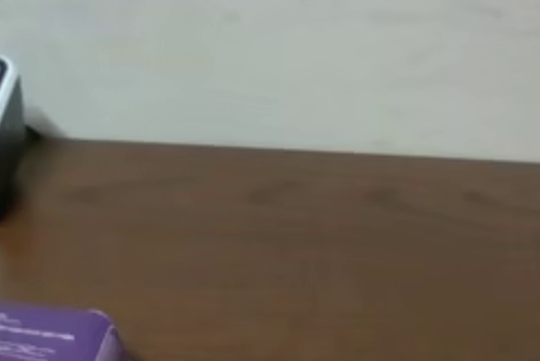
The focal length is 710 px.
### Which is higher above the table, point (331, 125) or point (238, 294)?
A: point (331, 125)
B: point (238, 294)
A

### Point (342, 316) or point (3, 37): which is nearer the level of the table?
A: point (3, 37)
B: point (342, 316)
B

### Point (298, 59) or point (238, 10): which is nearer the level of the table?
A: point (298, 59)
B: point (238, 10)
A

